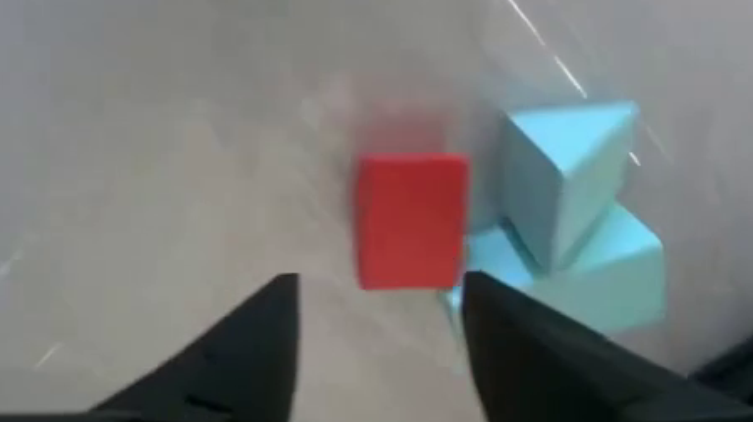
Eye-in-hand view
**Along the gripper's pointing direction, how far is the fingertip plane from the red block? A rough figure will do. Answer in a sentence.**
Depth-wise, along the approach, the red block lies in front of the fingers by 0.04 m.

**For this frame, decide whether the end effector is aligned with the red block to within 0.02 m. True or false?**
True.

